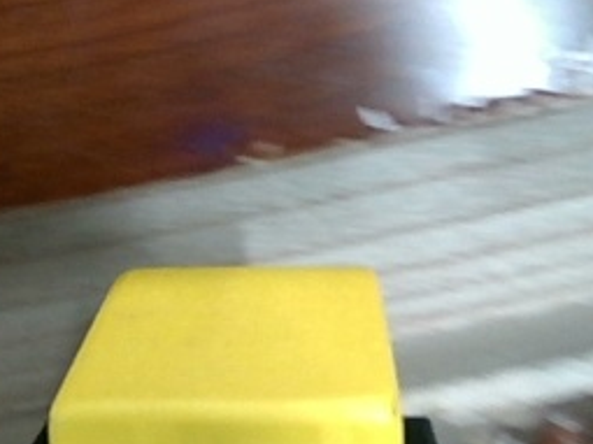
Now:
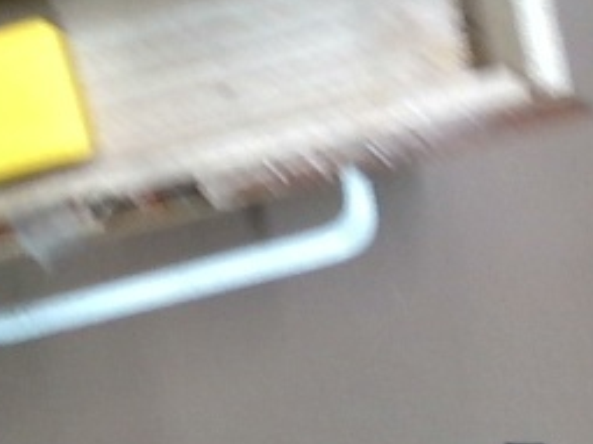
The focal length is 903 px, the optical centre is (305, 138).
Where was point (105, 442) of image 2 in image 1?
out of view
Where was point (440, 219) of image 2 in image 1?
out of view
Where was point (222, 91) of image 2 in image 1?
out of view
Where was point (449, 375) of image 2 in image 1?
out of view
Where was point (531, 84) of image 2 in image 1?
out of view
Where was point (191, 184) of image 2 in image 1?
out of view
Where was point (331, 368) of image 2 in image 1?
out of view
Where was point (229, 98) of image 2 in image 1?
out of view
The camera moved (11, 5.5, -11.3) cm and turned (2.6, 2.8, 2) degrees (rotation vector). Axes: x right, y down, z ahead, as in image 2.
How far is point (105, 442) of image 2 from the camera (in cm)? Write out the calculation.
Same point in image 1: out of view, so can't triangulate
Depth by eye ≈ 48.5 cm
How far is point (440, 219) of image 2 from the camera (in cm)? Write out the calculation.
Same point in image 1: out of view, so can't triangulate
Depth by eye ≈ 50.7 cm
